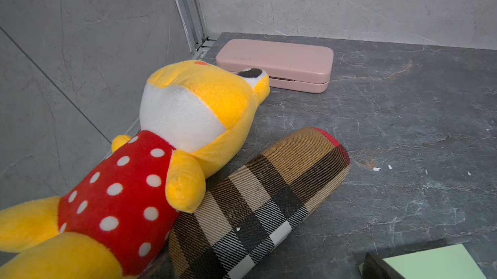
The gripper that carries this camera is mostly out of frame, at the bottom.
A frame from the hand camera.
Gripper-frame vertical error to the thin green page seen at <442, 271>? Shift 3.2 cm down.
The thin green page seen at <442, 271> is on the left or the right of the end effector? Looks like right.
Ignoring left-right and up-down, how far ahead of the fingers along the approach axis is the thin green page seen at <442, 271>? I'd say 2.0 cm.
